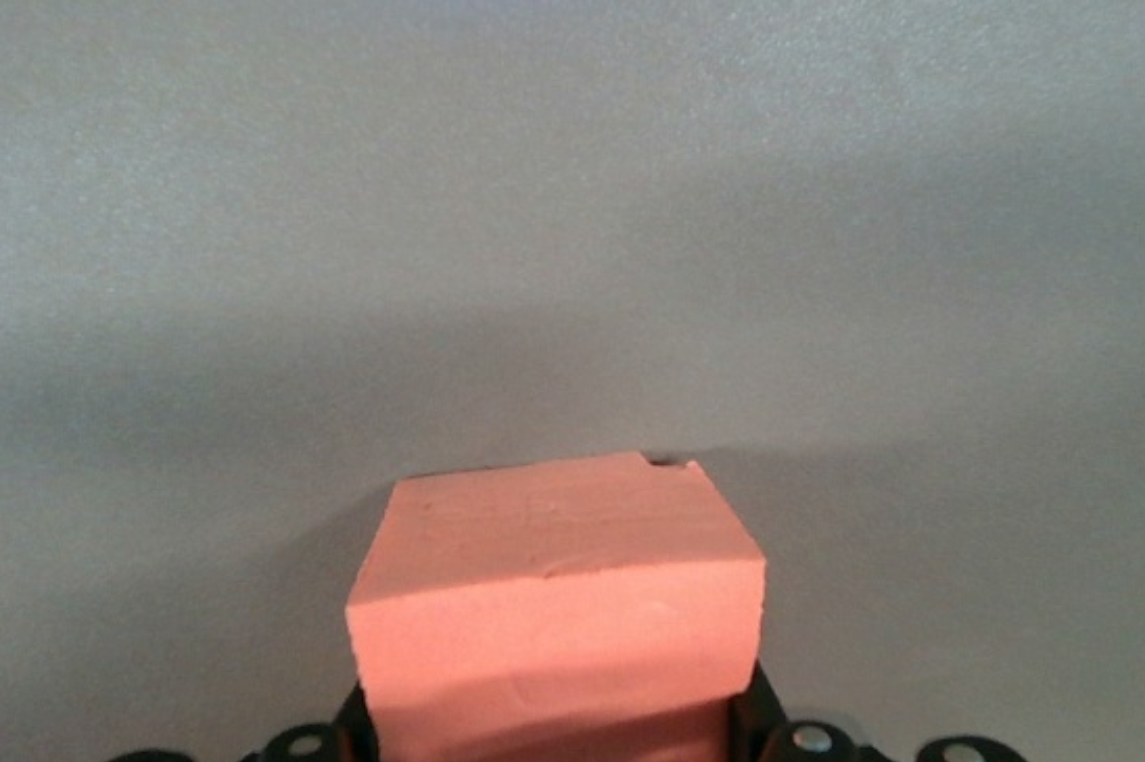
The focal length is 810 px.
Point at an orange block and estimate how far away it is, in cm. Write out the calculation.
Pixel: (556, 618)
Edge pixels: (356, 656), (755, 656)
Span in the image = 755 - 356 = 399 px
Real span ≈ 5.9 cm
Depth = focal length · real span / span in the image = 810 · 5.9 / 399 = 12.0 cm
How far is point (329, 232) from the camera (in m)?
0.158
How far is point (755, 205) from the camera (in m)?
0.165
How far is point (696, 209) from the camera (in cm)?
16.4
